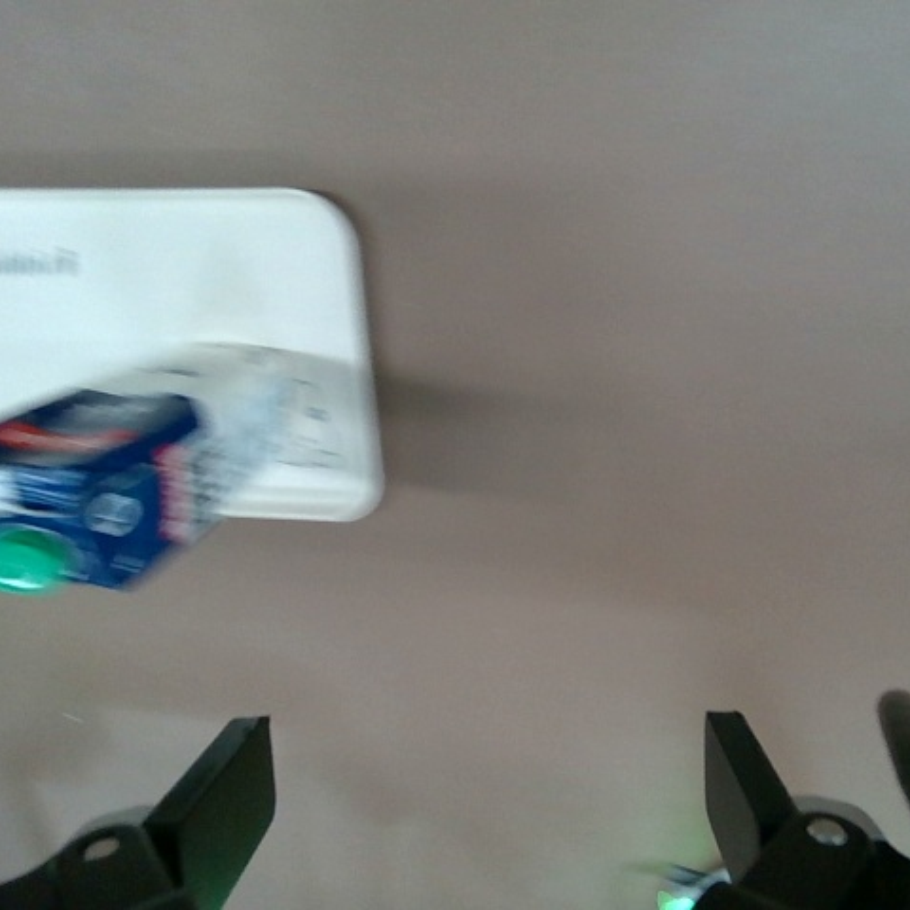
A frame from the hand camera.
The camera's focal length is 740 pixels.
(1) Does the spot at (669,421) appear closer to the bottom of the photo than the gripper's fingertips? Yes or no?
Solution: No.
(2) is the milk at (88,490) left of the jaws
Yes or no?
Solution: yes
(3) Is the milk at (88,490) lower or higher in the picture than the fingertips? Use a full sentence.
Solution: In the picture, the milk at (88,490) appears higher than the fingertips.
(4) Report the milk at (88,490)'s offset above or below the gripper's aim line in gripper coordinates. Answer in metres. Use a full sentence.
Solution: In the gripper's frame, the vertical correction needed to align with the milk at (88,490) is 0.03 m up.
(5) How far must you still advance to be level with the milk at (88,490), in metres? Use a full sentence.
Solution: Moving straight along its axis, the tool tip reaches the level of the milk at (88,490) after 0.14 m.
